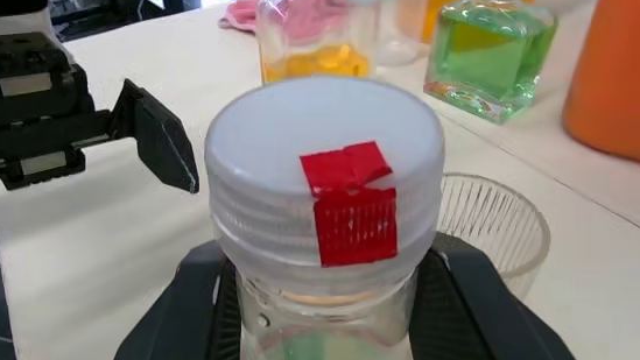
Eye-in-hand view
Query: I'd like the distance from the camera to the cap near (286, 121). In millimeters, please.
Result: 72 millimeters or so.
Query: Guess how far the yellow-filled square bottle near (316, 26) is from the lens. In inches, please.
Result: The camera is 14.1 inches from the yellow-filled square bottle near (316, 26).
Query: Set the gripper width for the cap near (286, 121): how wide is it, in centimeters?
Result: Probably around 3.3 centimeters.
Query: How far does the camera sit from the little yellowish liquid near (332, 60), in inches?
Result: Close to 14.6 inches.
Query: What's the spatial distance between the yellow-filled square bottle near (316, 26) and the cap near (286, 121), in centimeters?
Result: About 31.7 centimeters.
